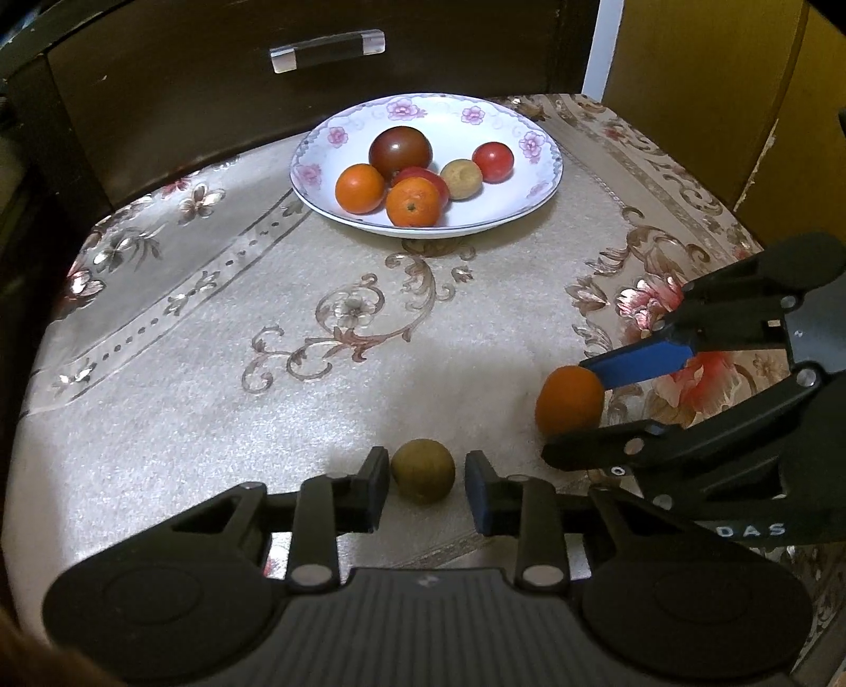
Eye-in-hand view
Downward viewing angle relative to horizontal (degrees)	58 deg
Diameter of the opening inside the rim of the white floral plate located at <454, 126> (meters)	0.173m
